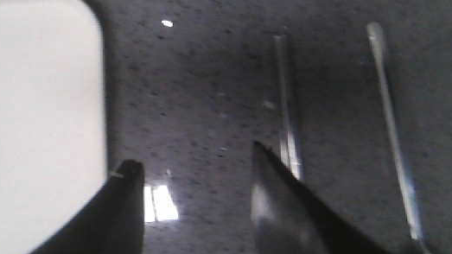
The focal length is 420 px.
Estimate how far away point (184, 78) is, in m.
0.26
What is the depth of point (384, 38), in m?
0.26
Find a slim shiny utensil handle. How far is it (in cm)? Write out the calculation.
Position in the image: (376, 34)
Endpoints: (373, 23), (418, 243)
Size in pixels = √((418 − 373)² + (243 − 23)²) = 225 px
Real size ≈ 13.3 cm
Depth = focal length × real size ÷ size in pixels = 420 × 13.3 ÷ 225 = 24.8 cm
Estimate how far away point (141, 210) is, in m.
0.10
